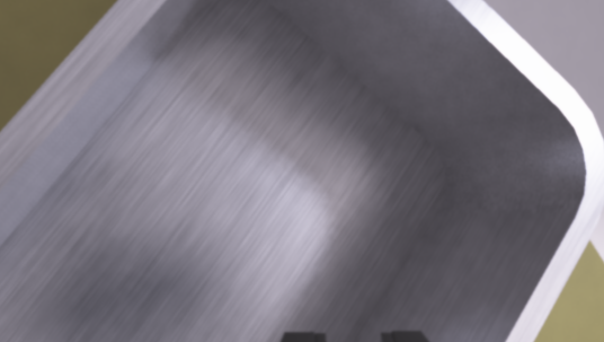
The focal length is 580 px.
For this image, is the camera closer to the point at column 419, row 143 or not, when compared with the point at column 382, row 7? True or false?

false

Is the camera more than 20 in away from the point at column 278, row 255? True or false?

false

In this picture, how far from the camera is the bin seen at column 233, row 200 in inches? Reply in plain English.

The estimated depth of the bin seen at column 233, row 200 from the camera is 8.7 in.

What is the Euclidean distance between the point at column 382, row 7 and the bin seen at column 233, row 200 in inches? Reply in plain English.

A string stretched from the point at column 382, row 7 to the bin seen at column 233, row 200 would measure 3.5 in.

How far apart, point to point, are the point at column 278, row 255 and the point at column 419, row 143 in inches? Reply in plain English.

The point at column 278, row 255 and the point at column 419, row 143 are 3.1 in apart.

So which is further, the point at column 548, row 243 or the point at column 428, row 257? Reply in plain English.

Of the point at column 548, row 243 and the point at column 428, row 257, the more remote from the camera is the point at column 428, row 257.

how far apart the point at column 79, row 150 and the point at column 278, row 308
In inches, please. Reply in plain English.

The actual distance between the point at column 79, row 150 and the point at column 278, row 308 is close to 3.7 in.

